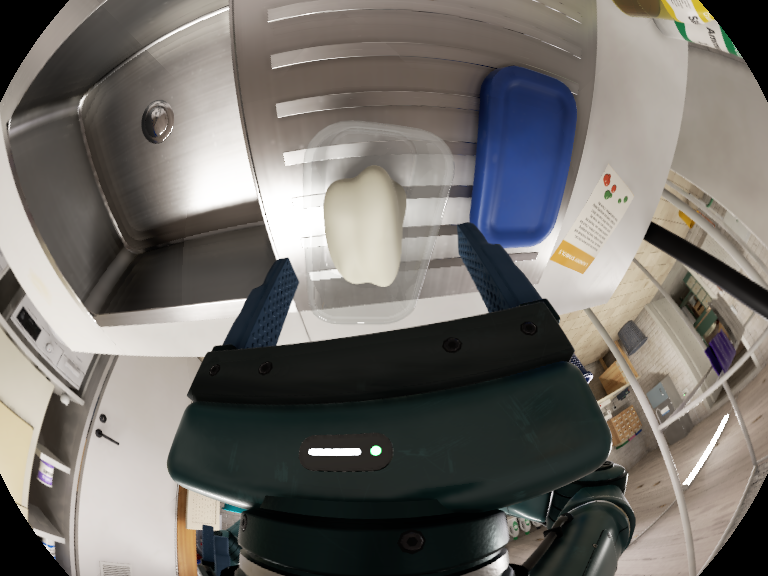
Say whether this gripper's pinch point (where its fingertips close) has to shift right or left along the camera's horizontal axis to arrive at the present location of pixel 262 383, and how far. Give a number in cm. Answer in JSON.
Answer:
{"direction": "left", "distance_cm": 2.6}

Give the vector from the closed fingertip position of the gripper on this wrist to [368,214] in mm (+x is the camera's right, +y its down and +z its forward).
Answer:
(-4, -30, 21)

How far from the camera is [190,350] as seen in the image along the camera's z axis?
0.317 metres

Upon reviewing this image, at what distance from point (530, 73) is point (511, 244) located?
0.160m

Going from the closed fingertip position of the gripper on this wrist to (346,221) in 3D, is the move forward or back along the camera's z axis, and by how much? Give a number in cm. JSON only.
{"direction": "forward", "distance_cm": 3.3}

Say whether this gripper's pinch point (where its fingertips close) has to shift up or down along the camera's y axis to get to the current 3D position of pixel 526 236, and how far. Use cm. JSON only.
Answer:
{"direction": "up", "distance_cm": 3.1}

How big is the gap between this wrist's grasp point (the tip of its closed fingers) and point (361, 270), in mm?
59

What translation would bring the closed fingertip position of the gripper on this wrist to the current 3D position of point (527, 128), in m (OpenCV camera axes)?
(0.125, -0.111, 0.009)

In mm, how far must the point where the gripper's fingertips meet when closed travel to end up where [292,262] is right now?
122

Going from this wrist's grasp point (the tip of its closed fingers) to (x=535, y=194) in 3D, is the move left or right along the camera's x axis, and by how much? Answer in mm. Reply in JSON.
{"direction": "right", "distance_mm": 148}

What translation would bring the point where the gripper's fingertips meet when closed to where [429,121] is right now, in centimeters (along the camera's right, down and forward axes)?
(4.2, -10.8, 1.7)

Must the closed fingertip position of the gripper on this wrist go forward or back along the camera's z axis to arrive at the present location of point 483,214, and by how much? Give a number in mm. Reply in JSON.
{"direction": "forward", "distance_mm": 53}

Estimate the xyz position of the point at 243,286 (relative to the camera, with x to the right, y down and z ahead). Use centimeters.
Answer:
(-16.7, -0.2, 27.5)

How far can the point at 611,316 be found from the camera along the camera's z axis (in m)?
2.371

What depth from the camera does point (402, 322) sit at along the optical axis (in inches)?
12.80

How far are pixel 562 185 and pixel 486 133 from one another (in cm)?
9.9

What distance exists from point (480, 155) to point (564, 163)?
0.088 meters

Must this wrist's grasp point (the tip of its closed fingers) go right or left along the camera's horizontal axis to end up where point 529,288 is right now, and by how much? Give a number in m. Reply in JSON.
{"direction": "right", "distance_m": 0.061}

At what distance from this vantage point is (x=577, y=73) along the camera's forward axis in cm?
12.9

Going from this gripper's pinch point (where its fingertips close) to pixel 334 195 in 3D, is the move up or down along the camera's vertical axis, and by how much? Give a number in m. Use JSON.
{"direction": "up", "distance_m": 0.046}
